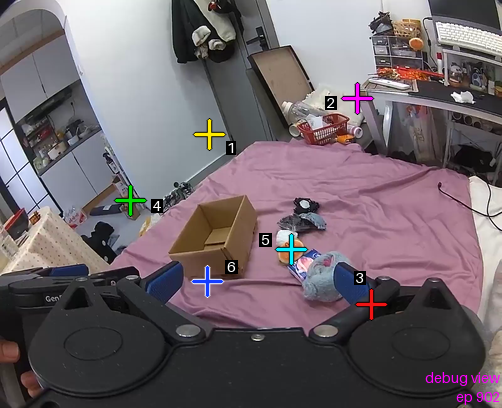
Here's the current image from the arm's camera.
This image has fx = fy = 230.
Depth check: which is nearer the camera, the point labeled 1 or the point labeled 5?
the point labeled 5
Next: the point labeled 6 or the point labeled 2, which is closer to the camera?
the point labeled 6
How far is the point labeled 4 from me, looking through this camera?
1921 mm
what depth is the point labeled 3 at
68 mm
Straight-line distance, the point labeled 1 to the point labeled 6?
1601 mm
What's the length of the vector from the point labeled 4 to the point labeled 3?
2209 mm
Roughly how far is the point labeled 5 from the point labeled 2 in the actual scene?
541 mm
